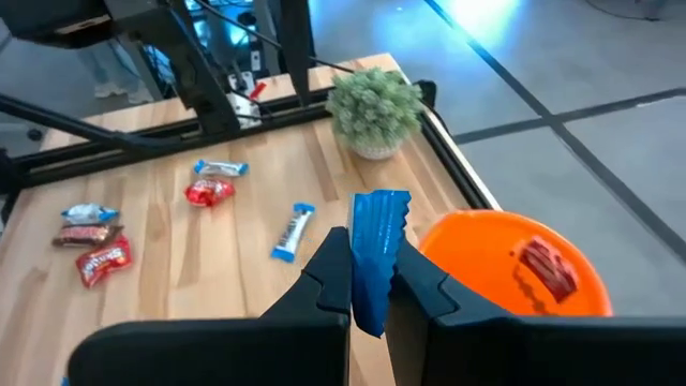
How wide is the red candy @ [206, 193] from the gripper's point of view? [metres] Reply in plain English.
The red candy @ [206, 193] is approximately 0.044 m in width.
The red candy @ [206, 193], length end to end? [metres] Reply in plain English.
A ruler laid along the red candy @ [206, 193] would read about 0.072 m.
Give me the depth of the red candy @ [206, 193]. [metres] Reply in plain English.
The picture puts the red candy @ [206, 193] at a depth of 0.556 m.
